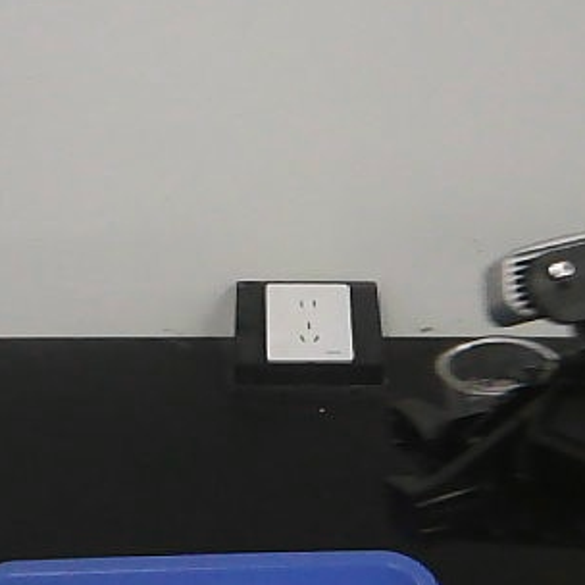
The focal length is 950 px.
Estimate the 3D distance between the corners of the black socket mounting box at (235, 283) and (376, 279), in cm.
14.5
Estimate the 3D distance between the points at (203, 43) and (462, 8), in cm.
24.1
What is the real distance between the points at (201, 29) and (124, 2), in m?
0.074
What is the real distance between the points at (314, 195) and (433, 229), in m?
0.127
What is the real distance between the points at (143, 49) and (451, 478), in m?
0.627
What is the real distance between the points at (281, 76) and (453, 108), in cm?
16.7
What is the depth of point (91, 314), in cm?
99.9
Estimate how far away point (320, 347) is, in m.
0.925
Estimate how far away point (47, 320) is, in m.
0.996
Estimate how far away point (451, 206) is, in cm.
94.5
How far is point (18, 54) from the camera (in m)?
0.881
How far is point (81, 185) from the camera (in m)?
0.936
